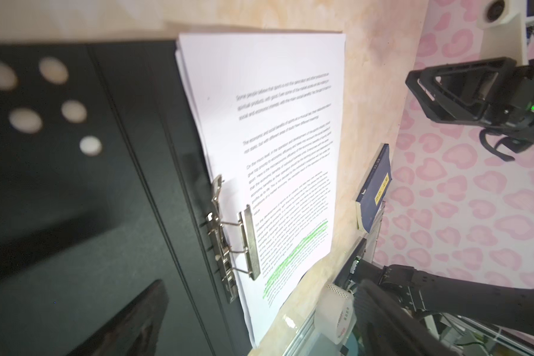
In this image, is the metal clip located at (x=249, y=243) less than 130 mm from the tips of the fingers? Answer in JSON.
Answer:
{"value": true}
